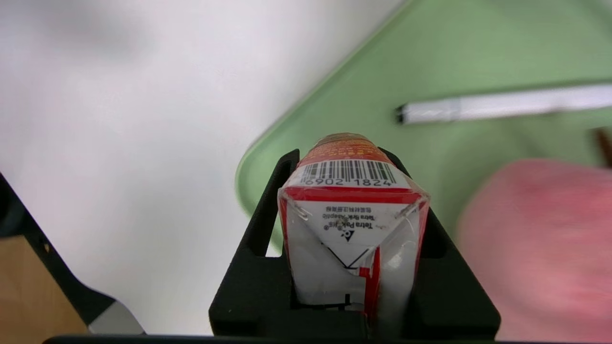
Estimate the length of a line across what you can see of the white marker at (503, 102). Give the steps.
Physical size ~ 1.6 cm
Edges: (503, 92), (505, 117)
Apparent size = sqrt((505 - 503)**2 + (117 - 92)**2) = 25 px
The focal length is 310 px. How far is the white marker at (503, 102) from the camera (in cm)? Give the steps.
Distance from the camera = focal length * physical size / apparent size = 310 * 1.6 / 25 = 19.8 cm
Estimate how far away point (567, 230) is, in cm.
12.9
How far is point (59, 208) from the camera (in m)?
0.276
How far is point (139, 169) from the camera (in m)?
0.262
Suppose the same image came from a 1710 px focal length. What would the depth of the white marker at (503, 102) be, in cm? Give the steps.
Distance from the camera = focal length * physical size / apparent size = 1710 * 1.6 / 25 = 109.4 cm
